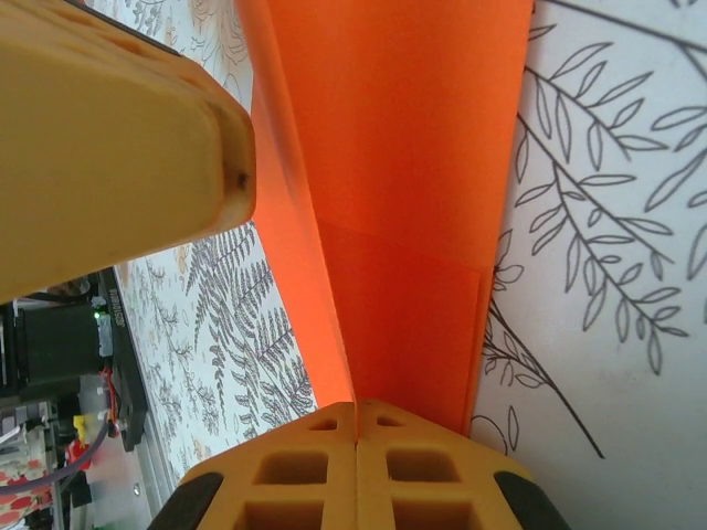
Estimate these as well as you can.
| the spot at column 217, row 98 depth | 6.3 centimeters |
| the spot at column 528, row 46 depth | 6.6 centimeters |
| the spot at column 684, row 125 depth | 5.1 centimeters |
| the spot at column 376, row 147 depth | 8.5 centimeters |
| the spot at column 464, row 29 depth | 7.0 centimeters |
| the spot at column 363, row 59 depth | 8.3 centimeters |
